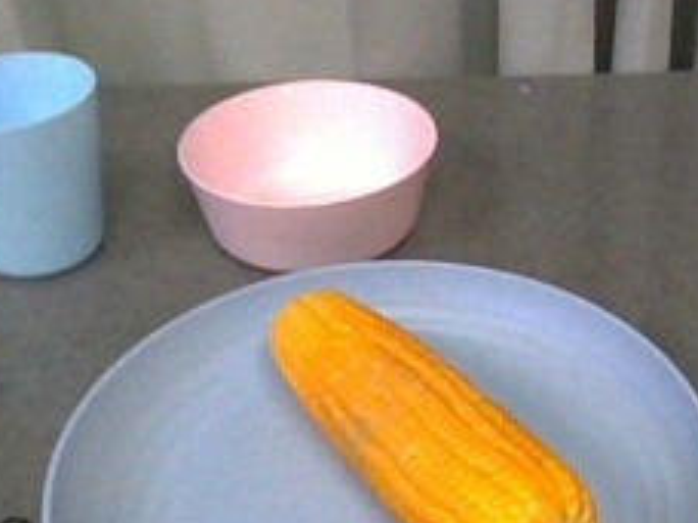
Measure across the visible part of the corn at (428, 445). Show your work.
Physical size ≈ 4.7 cm
Edges: (381, 493), (483, 391)
Apparent size = √((483 - 381)² + (493 - 391)²) = 144 px
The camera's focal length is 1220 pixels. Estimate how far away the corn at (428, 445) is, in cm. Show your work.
Depth = focal length · physical size / apparent size = 1220 · 4.7 / 144 = 39.8 cm
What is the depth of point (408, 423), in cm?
39.8
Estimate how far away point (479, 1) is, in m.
0.721
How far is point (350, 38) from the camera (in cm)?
70.6
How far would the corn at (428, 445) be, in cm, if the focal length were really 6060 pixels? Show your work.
Depth = focal length · physical size / apparent size = 6060 · 4.7 / 144 = 197.8 cm
